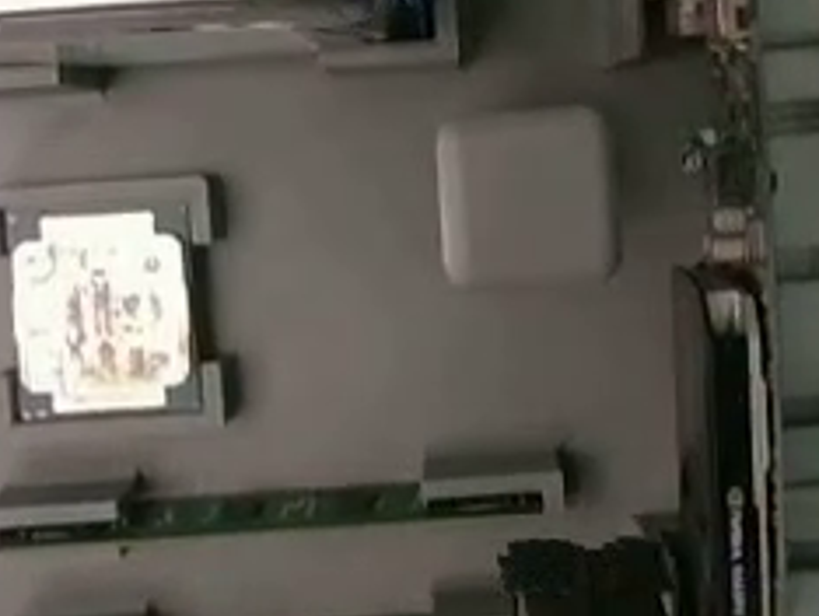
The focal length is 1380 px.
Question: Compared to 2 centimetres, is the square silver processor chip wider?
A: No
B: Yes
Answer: B

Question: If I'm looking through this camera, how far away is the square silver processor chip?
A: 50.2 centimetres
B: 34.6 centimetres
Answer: B

